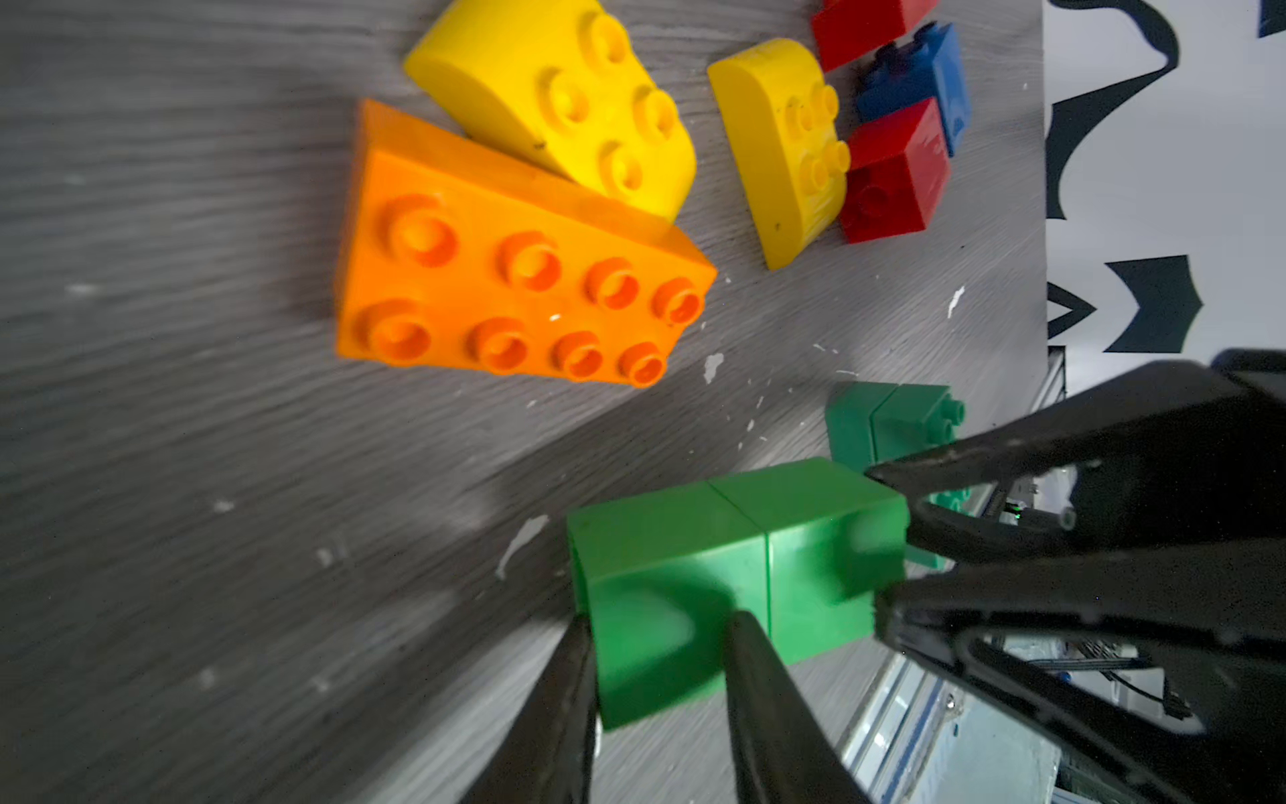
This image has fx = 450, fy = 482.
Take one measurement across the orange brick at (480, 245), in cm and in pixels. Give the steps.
Real size ~ 6.4 cm
Opposite edges: (346, 228), (715, 275)
Size in pixels = sqrt((715 - 346)**2 + (275 - 228)**2) = 372 px
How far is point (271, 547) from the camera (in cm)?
7.5
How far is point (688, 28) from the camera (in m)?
0.130
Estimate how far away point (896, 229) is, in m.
0.181
